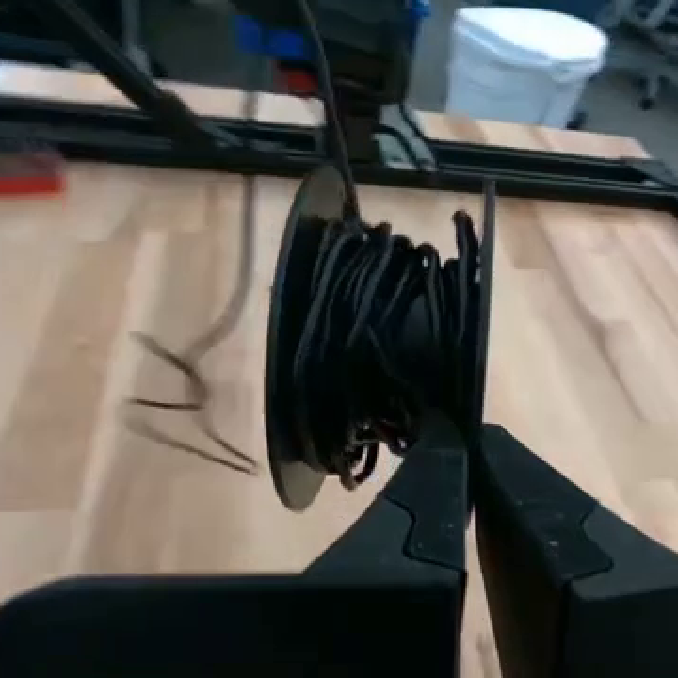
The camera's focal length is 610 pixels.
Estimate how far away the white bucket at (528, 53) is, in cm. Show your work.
True span ≈ 38.8 cm
Opposite edges: (451, 57), (593, 73)
Apparent span = √((593 − 451)² + (73 − 57)²) = 143 px
Depth = focal length × true span ÷ apparent span = 610 × 38.8 ÷ 143 = 165.5 cm
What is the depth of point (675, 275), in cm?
58.3
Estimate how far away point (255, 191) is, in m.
0.547
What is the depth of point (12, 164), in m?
0.481
